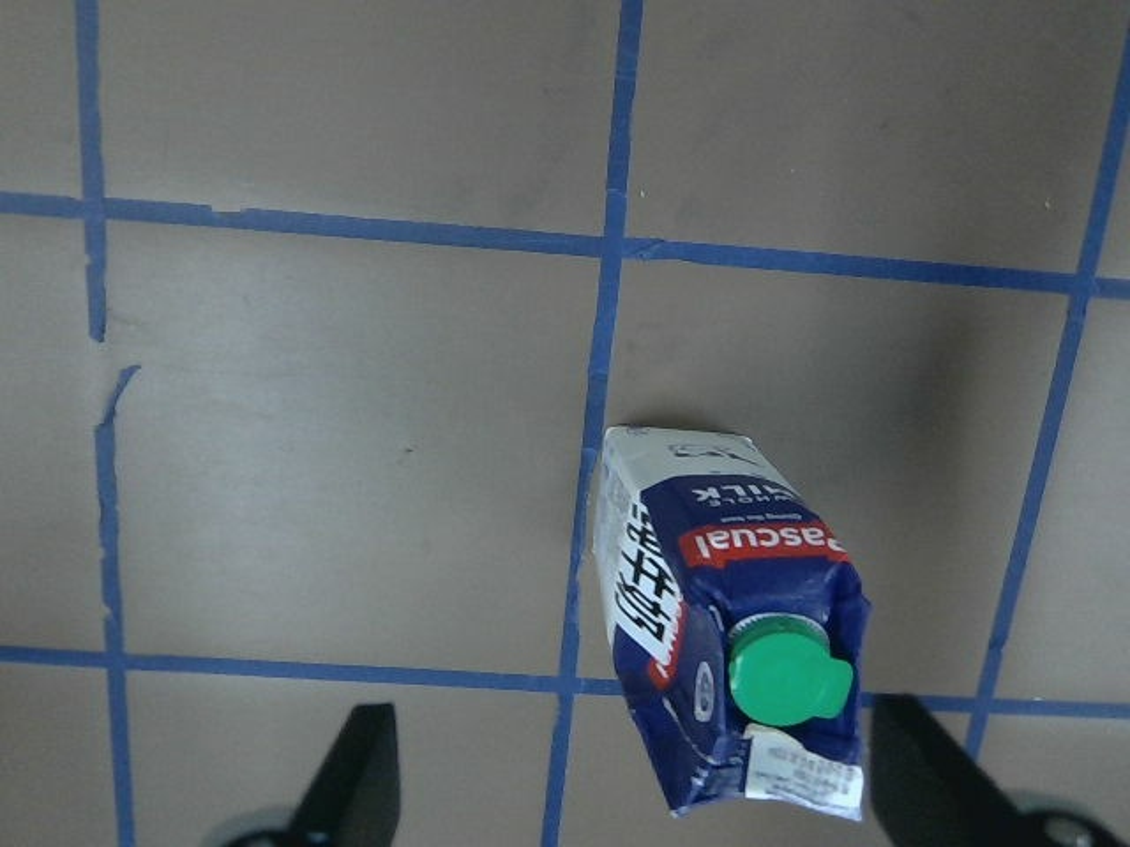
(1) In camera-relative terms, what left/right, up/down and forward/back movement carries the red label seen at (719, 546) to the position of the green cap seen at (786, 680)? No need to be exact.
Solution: Right 17 millimetres, down 37 millimetres, back 18 millimetres
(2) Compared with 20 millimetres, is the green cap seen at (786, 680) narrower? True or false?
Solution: False
